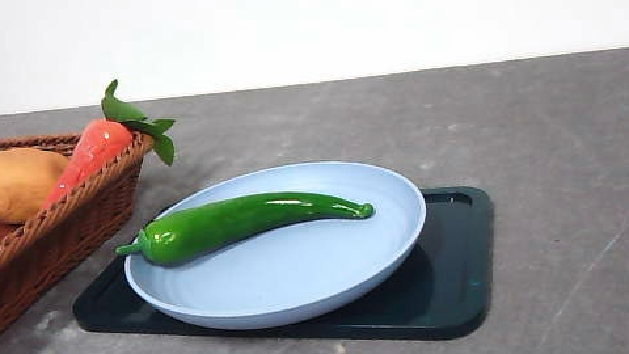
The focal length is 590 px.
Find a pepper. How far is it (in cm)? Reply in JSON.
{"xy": [181, 235], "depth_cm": 39.4}
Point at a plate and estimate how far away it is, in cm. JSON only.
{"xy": [288, 274], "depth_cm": 38.3}
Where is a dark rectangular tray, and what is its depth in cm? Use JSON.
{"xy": [434, 299], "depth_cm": 33.5}
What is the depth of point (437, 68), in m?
0.703
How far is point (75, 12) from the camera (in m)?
0.747
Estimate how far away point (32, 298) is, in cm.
40.9
